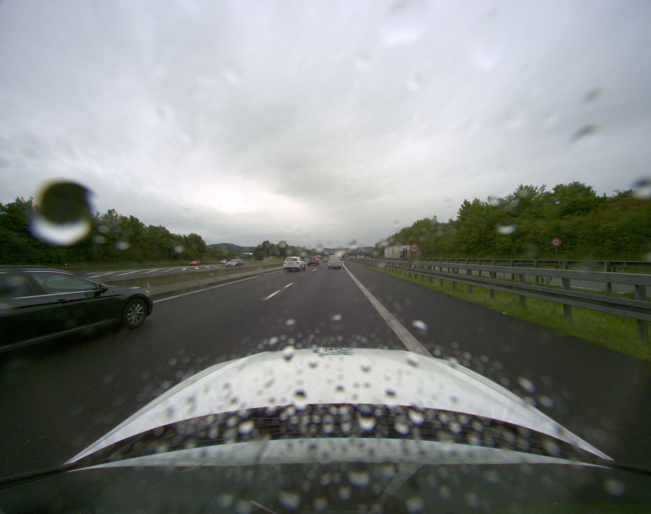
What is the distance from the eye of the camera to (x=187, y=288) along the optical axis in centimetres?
1219

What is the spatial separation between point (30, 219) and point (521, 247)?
66.1m

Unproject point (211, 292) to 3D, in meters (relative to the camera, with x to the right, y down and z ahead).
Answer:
(-5.35, 1.64, 11.01)

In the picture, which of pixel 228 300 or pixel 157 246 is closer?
pixel 228 300

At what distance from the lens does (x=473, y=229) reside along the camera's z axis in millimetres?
40997

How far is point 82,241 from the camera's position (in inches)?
1599

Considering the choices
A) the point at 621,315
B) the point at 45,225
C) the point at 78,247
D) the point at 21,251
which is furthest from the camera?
the point at 78,247

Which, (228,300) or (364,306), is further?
(228,300)

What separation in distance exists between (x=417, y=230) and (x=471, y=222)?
31.2m

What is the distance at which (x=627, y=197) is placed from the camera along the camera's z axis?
2620 centimetres

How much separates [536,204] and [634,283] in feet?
120

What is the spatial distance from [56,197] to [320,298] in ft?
182

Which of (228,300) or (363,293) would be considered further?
(363,293)

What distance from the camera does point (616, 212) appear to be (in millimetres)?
21175

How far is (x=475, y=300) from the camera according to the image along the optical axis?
814 cm

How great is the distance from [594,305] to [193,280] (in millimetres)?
14954

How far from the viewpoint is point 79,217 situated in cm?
4201

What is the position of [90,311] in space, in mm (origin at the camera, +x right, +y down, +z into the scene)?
(-4252, 980, 4318)

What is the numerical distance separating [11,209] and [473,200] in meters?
75.3

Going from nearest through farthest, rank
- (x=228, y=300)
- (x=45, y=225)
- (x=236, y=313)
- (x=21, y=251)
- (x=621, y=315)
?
(x=621, y=315), (x=236, y=313), (x=228, y=300), (x=21, y=251), (x=45, y=225)

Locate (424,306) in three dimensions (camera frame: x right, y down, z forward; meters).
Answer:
(2.87, 1.51, 7.36)

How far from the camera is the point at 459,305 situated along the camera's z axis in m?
7.37

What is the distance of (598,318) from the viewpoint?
20.4ft
